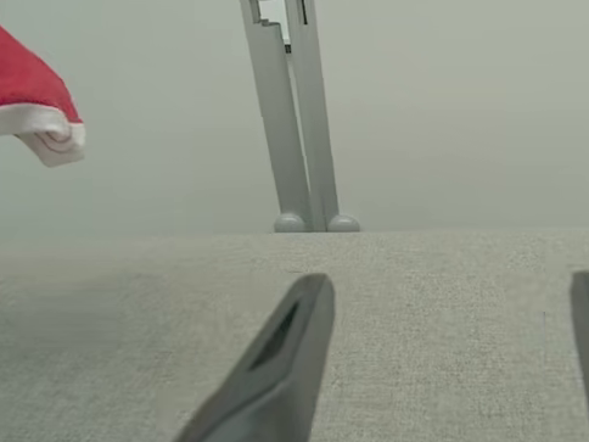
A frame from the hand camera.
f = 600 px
<question>the grey partition post at (x=273, y=49) further from lens than the spot at pixel (x=286, y=376)
(A) No
(B) Yes</question>
<answer>(B)</answer>
<question>Report the depth value at the spot at pixel (x=444, y=294).
(A) 338 millimetres
(B) 234 millimetres</question>
<answer>(A)</answer>
<question>How far into the scene is the spot at pixel (x=166, y=102), counting from the camera?
(A) 1473 millimetres
(B) 753 millimetres</question>
<answer>(B)</answer>
<question>Who's closer to the camera, the spot at pixel (x=424, y=112) or the spot at pixel (x=121, y=387)?
(A) the spot at pixel (x=424, y=112)
(B) the spot at pixel (x=121, y=387)</question>
<answer>(B)</answer>
<question>Which of the spot at pixel (x=190, y=141) and the spot at pixel (x=572, y=129) is at the front, depth-wise?
(A) the spot at pixel (x=190, y=141)
(B) the spot at pixel (x=572, y=129)</question>
<answer>(B)</answer>
<question>how far away is the grey partition post at (x=273, y=49) from the spot at pixel (x=166, y=102)
(A) 147 millimetres
(B) 418 millimetres
(C) 248 millimetres</question>
<answer>(A)</answer>
